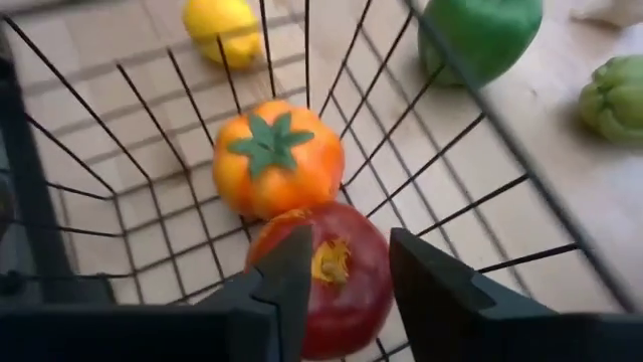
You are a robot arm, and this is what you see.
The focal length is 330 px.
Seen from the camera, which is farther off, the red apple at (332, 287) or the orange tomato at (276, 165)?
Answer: The orange tomato
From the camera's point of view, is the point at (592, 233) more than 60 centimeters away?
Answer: No
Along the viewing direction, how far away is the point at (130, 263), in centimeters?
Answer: Around 21.3 centimeters
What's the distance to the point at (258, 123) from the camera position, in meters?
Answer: Around 0.185 meters
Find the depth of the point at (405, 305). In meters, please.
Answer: Around 0.089 meters
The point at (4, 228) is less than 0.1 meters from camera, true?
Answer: No
